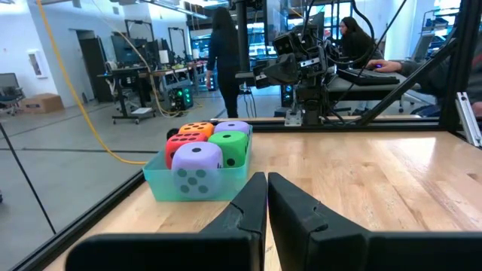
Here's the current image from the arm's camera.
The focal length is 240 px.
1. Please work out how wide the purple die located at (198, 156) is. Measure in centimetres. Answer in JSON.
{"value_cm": 7.5}
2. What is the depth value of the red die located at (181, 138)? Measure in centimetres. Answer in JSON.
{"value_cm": 47.8}
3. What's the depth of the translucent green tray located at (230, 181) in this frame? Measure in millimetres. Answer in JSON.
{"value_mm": 402}
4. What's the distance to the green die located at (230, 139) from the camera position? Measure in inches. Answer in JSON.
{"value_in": 18.3}
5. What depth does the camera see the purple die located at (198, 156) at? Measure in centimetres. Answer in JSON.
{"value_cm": 39.7}
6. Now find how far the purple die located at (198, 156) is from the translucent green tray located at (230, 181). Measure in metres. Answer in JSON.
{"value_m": 0.065}
